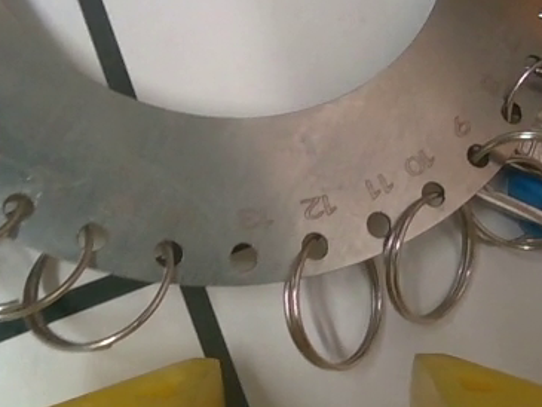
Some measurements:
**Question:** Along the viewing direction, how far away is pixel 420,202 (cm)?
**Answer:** The camera is 10.3 centimetres from pixel 420,202.

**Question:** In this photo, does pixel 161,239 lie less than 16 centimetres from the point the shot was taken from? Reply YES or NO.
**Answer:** YES

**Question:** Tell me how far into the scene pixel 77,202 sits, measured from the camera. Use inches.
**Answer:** The camera is 3.8 inches from pixel 77,202.

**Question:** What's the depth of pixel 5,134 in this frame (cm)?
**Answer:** I'd say 9.6 centimetres.

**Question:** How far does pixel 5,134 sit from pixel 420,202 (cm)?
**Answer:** Estimated: 7.1 centimetres.

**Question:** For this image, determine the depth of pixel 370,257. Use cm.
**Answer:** It's 10.3 centimetres away.

